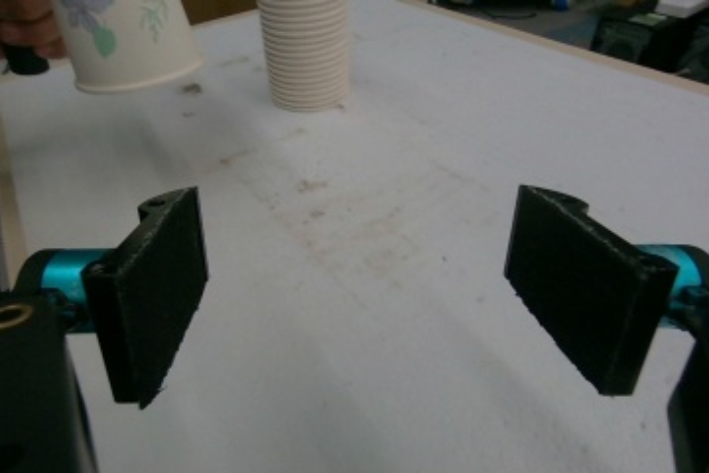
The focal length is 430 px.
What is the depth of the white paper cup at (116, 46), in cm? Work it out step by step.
Actual size ~ 6.1 cm
Edges: (67, 46), (195, 46)
Size in pixels = 195 - 67 = 128 px
Distance from the camera = focal length * actual size / size in pixels = 430 * 6.1 / 128 = 20.5 cm
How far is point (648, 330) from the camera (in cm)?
7.3
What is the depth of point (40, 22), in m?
0.26
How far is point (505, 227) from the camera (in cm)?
25.4
